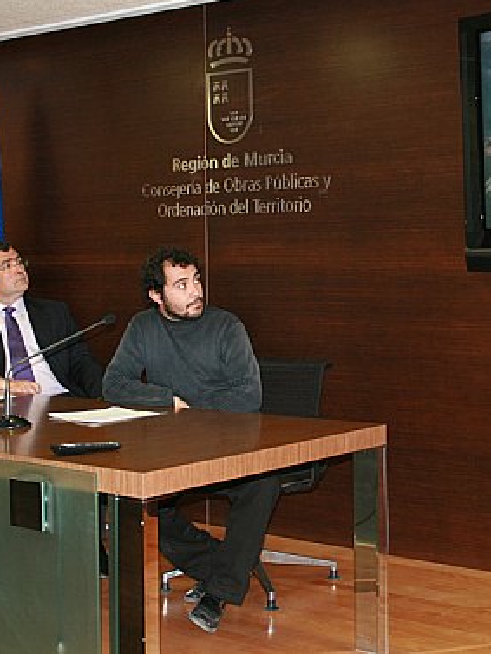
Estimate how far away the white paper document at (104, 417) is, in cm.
367.4
